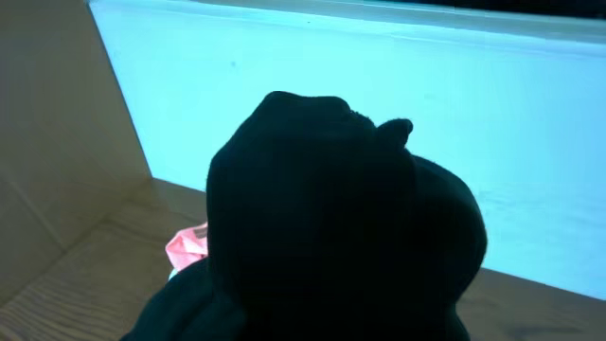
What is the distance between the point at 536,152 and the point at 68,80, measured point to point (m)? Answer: 0.693 m
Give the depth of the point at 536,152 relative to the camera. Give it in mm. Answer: 386 mm
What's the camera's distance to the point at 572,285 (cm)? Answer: 47.7 cm
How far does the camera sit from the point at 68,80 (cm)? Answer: 48.9 cm
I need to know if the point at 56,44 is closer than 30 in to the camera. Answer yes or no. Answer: Yes
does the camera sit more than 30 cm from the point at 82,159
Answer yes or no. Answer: Yes
